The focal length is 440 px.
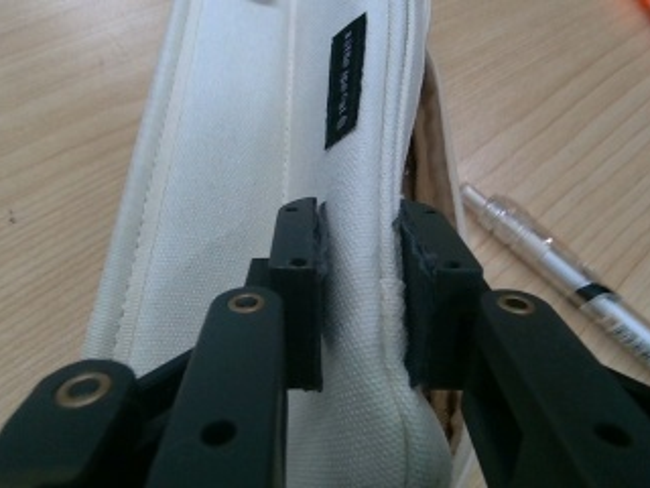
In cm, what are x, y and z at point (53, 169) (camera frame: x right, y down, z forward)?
(-10.2, -2.8, 16.6)

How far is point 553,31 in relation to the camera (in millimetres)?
221

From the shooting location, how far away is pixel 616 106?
0.657 feet

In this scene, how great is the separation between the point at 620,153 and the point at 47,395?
0.218 metres

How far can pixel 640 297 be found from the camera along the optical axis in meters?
0.159

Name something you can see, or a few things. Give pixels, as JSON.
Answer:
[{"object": "white pencil case", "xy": [305, 153]}]

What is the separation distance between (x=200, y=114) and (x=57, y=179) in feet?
0.193

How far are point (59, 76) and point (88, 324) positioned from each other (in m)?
0.113

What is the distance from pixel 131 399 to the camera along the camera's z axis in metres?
0.058

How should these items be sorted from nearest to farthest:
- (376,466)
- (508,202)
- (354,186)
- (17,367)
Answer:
(376,466) → (354,186) → (17,367) → (508,202)

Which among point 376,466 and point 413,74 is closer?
point 376,466

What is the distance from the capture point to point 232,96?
7.26 inches

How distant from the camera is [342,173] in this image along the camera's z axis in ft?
0.381

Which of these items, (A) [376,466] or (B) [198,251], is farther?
(B) [198,251]

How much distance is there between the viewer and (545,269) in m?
0.161

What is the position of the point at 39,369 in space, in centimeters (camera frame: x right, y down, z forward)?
(-8.8, 3.8, 13.5)

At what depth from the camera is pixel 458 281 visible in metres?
0.079

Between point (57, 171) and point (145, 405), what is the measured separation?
136 mm
